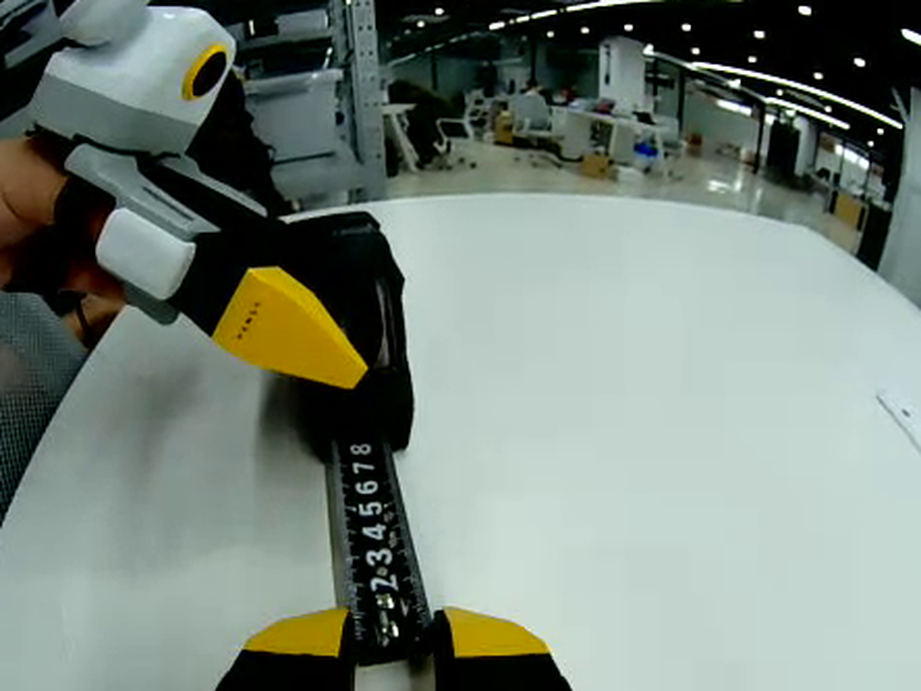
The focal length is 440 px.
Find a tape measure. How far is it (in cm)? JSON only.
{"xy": [380, 588], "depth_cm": 11.3}
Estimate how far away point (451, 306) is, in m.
0.297
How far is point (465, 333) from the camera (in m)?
0.268
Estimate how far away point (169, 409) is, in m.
0.230
